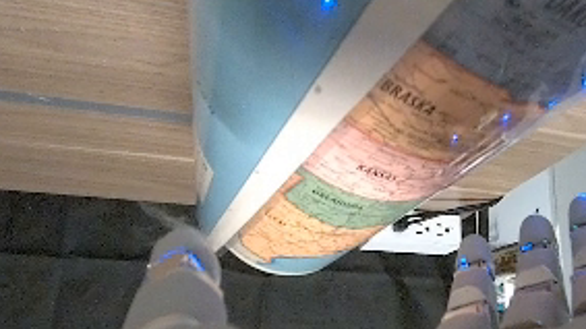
(1) please estimate depth for the spot at (369, 170)
Solution: Around 16.5 centimeters.
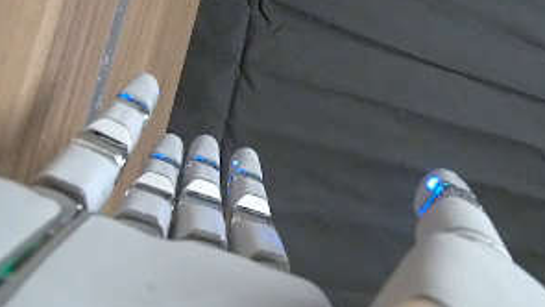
(2) please estimate depth for the spot at (501, 15)
Solution: Around 71.9 centimeters.
